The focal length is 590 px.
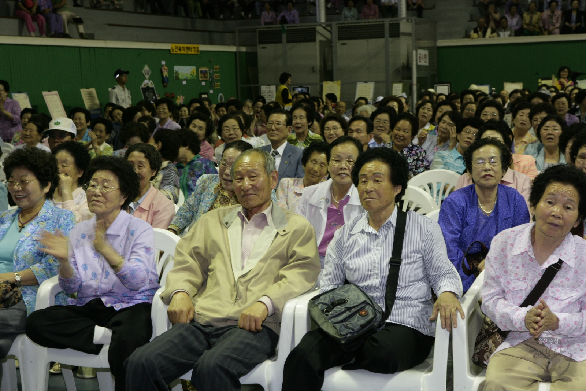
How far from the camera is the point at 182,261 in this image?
279cm

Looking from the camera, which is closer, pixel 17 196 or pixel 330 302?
pixel 330 302

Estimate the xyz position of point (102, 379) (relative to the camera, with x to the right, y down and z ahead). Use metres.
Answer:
(-0.95, 0.92, 2.95)

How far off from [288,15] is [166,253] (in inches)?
592

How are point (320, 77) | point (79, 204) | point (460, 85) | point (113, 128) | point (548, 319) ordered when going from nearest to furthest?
1. point (548, 319)
2. point (79, 204)
3. point (113, 128)
4. point (320, 77)
5. point (460, 85)

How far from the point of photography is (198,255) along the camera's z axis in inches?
111

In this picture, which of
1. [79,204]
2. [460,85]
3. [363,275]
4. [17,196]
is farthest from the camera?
[460,85]

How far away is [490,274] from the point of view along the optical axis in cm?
239

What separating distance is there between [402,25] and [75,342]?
41.7 ft

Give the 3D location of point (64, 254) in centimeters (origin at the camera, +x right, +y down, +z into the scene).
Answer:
(-99, 25, 256)

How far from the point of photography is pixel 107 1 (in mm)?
14664

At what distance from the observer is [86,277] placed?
2.81 metres

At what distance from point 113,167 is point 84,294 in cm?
63

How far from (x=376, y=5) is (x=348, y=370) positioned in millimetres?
15810

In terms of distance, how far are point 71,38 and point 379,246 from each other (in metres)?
11.7

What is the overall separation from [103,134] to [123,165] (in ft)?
13.9

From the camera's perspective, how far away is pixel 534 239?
2.40 m

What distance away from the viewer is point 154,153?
3.88m

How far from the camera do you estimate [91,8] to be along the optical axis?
13.9m

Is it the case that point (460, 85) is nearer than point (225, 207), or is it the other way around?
point (225, 207)

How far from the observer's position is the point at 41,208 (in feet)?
10.2

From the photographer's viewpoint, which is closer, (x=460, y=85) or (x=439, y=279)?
(x=439, y=279)

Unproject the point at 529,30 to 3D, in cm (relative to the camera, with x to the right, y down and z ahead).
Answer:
(665, -464, 1659)
